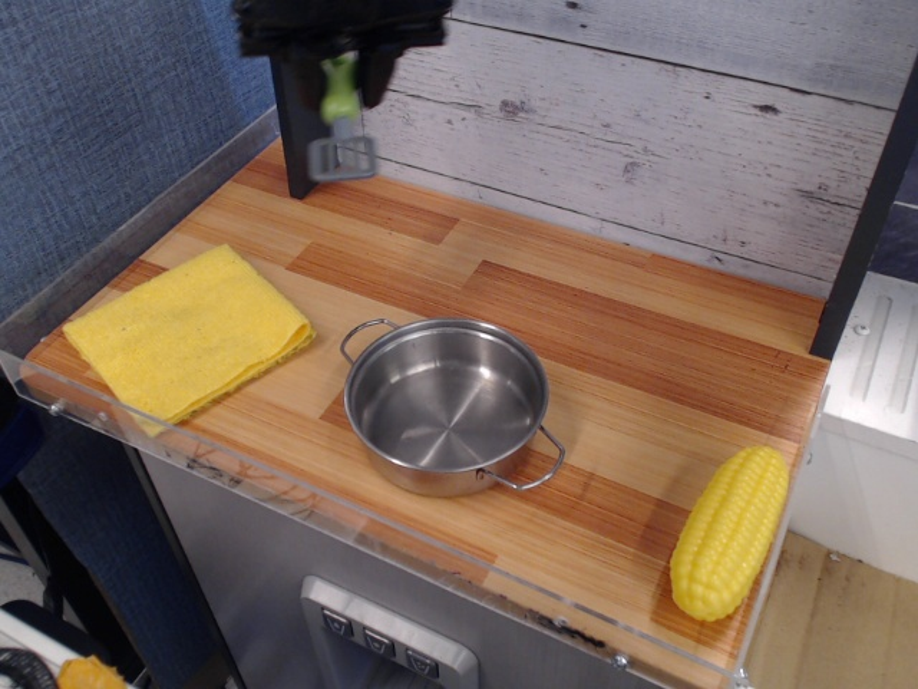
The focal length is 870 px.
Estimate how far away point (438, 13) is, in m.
0.41
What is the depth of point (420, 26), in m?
0.43
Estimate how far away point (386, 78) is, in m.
0.44
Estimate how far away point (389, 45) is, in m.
0.42
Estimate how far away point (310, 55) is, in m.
0.41
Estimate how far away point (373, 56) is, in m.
0.42
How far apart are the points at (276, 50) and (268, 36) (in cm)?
0.7
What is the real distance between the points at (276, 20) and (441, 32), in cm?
8.2
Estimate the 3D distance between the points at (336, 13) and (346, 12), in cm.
0.5
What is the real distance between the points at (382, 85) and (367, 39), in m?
0.03
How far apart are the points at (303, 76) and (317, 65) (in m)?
0.01
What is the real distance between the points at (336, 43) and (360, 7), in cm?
3.5
